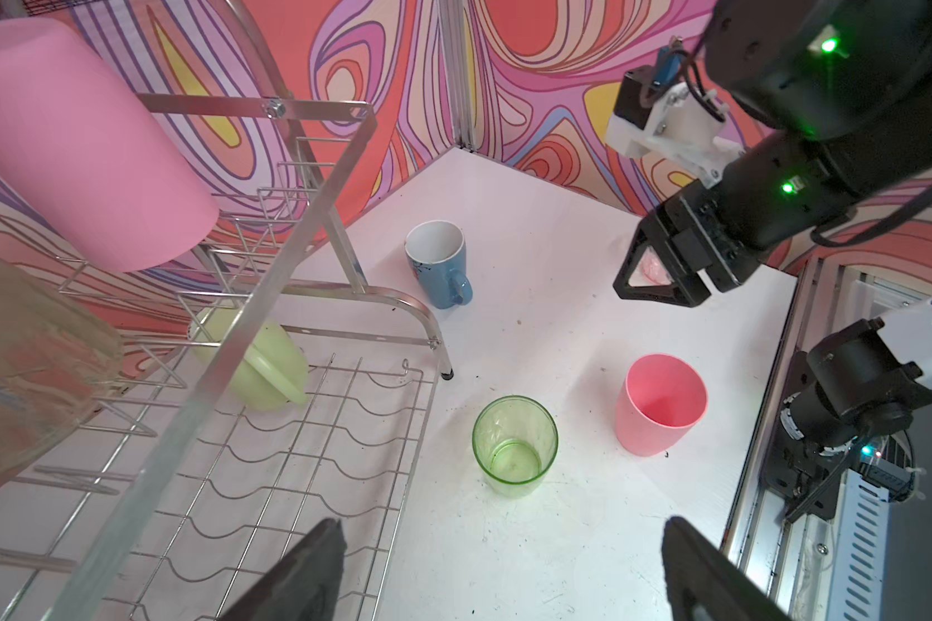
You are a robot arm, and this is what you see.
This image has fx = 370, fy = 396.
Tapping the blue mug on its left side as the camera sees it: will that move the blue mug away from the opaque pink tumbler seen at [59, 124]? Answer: yes
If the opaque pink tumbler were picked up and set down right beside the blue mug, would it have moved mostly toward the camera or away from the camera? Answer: away from the camera
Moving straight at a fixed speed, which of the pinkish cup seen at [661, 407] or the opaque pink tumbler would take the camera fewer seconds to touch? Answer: the opaque pink tumbler
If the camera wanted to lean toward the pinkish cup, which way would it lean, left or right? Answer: right
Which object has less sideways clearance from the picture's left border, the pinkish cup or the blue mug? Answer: the blue mug
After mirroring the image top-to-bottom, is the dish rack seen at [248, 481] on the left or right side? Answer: left
